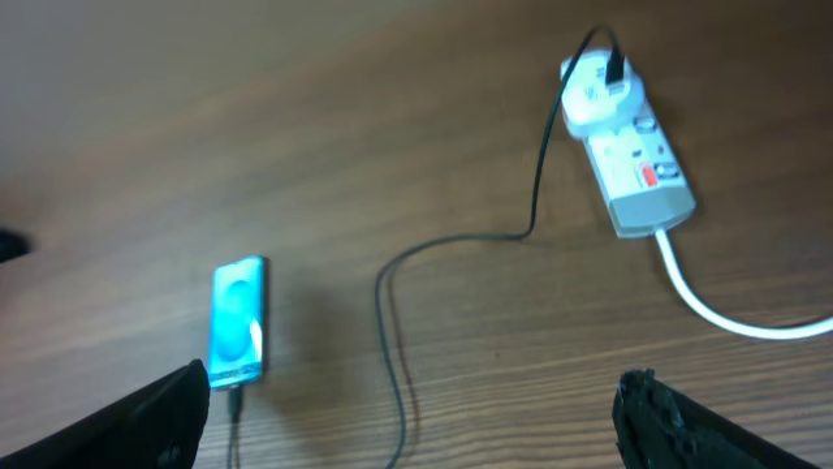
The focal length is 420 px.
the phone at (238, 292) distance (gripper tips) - 17.5 inches
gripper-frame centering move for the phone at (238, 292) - left 8.0 inches, down 7.6 inches
